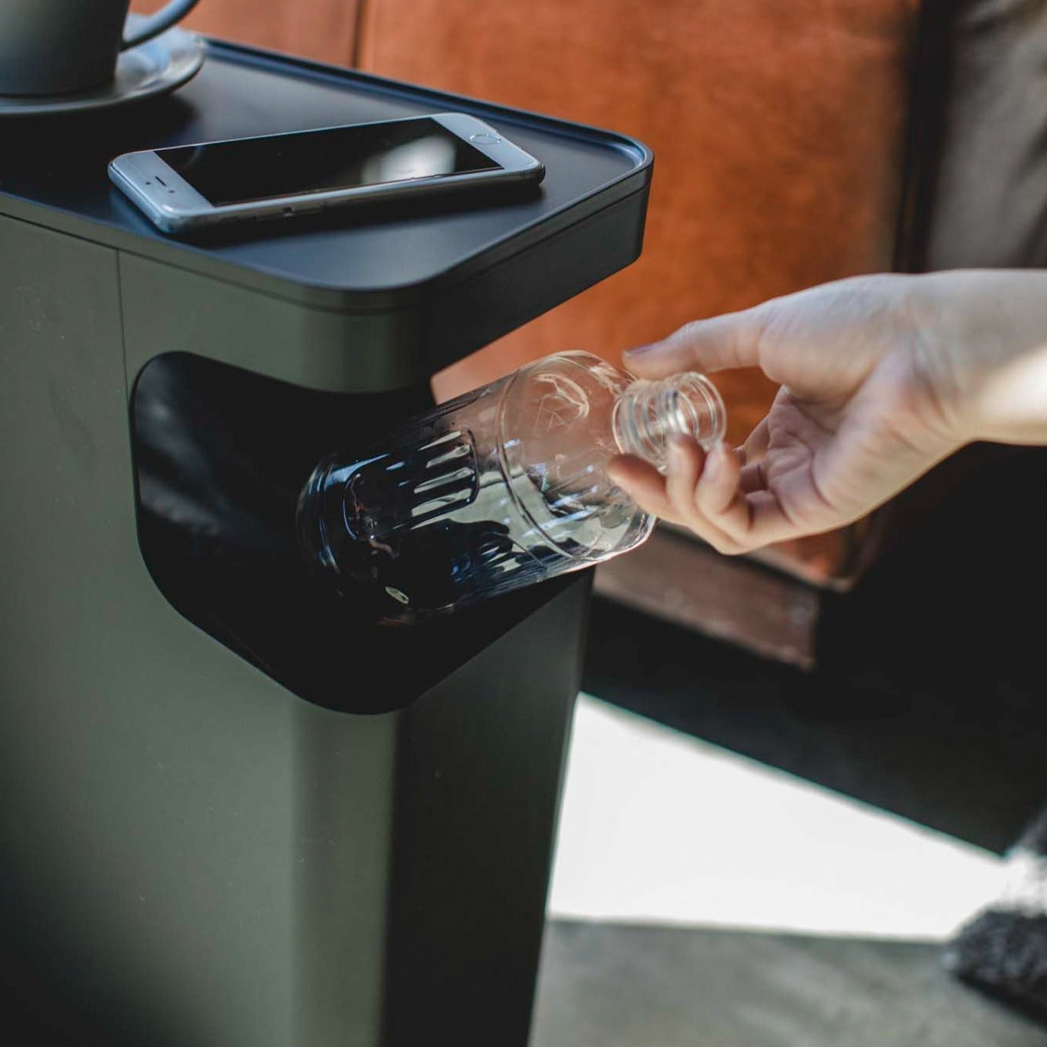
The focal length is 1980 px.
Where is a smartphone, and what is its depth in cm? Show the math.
Pixel: (319, 170)
Edges: (122, 188), (533, 157)
Apparent size = sqrt((533 - 122)^2 + (188 - 157)^2) = 412 px
True size ≈ 12.6 cm
Distance from the camera = focal length * true size / apparent size = 1980 * 12.6 / 412 = 60.6 cm
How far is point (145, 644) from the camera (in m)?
0.64
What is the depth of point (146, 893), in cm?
68.3
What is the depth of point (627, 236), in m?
0.64
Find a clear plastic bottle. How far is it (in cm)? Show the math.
Pixel: (497, 487)
Edges: (314, 562), (716, 393)
Apparent size = sqrt((716 - 314)^2 + (562 - 393)^2) = 436 px
True size ≈ 14.9 cm
Distance from the camera = focal length * true size / apparent size = 1980 * 14.9 / 436 = 67.7 cm
